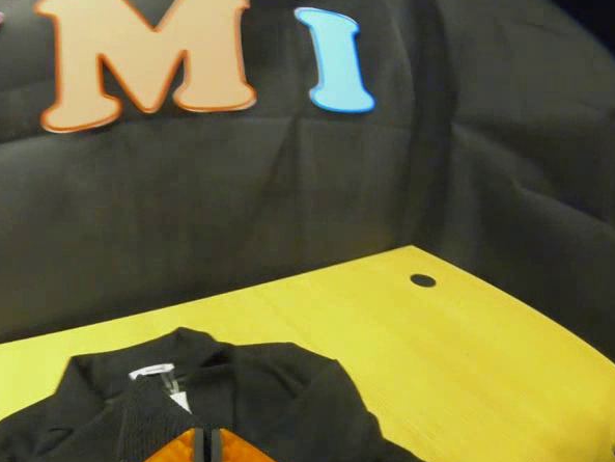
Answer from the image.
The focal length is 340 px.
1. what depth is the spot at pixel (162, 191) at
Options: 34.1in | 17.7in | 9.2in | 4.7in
17.7in
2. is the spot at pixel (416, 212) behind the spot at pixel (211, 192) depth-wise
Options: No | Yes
Yes
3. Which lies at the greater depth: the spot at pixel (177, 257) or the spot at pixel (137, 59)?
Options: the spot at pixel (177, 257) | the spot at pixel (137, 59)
the spot at pixel (177, 257)
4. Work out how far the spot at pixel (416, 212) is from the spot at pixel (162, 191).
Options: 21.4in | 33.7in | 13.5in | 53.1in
21.4in
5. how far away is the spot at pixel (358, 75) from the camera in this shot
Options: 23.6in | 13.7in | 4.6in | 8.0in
23.6in
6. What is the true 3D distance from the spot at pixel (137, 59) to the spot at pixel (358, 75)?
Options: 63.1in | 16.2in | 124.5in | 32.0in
16.2in
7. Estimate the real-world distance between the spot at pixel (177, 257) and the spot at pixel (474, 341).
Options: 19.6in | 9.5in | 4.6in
19.6in
